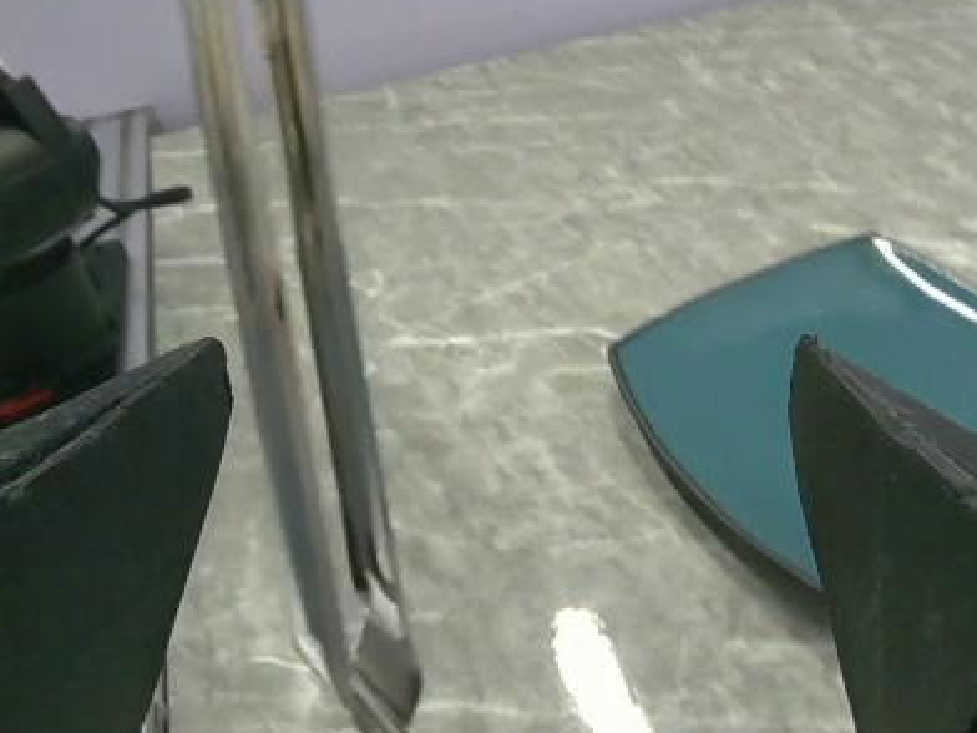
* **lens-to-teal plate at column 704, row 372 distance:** 44 centimeters
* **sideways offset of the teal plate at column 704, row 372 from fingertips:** Right by 8 centimeters
